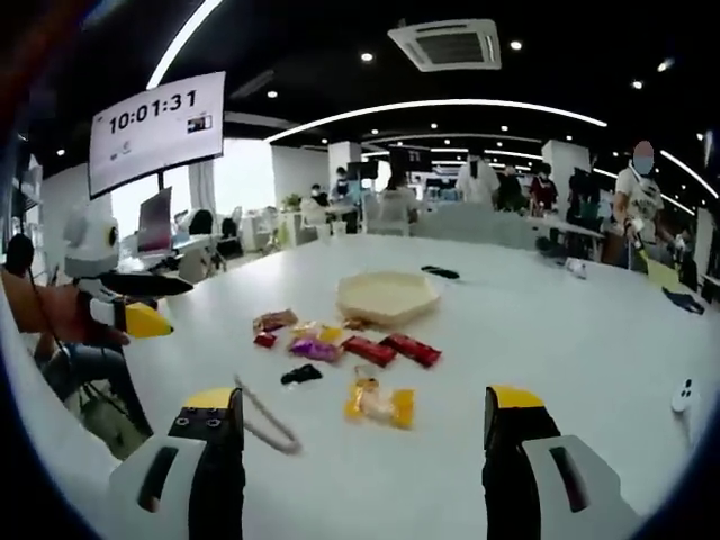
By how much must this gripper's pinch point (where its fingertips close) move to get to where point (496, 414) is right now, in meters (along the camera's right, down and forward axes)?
(0.042, -0.001, -0.054)

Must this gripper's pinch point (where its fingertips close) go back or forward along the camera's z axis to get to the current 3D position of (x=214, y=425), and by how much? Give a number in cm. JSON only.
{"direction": "back", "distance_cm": 6.7}

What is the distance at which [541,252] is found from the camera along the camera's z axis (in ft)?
2.401

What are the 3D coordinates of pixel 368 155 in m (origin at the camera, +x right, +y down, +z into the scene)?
(0.103, -3.397, 5.928)

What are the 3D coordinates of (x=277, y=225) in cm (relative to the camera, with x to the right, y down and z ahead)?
(-167.2, -102.6, 426.4)

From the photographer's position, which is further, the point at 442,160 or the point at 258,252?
the point at 442,160

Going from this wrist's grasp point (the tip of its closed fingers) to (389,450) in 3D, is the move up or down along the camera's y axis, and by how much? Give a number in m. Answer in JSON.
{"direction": "down", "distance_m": 0.112}

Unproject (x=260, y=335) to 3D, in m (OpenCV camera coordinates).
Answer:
(-0.172, 0.094, 0.359)

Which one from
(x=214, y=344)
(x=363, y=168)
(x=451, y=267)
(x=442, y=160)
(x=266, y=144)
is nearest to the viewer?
(x=214, y=344)

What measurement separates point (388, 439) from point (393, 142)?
6464mm

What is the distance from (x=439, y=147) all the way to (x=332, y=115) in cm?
277.4

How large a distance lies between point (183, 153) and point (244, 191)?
15.677ft

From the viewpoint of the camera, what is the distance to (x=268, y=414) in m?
0.225

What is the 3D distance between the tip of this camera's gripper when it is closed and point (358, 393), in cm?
14.4

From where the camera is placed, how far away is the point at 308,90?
3.007 meters

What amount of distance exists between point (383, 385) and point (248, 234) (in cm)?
487.2

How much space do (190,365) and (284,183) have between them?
5.802 m

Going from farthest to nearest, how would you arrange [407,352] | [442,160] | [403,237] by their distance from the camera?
[442,160] > [403,237] > [407,352]

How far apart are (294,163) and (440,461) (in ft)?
20.921

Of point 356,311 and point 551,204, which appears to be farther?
point 551,204

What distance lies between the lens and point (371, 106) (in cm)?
378.2

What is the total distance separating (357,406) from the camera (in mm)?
232

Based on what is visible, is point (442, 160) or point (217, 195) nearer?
point (217, 195)

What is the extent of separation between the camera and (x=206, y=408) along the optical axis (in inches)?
2.67

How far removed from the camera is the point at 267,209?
4345 mm

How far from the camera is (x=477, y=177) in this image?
2122mm

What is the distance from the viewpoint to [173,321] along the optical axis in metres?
0.423
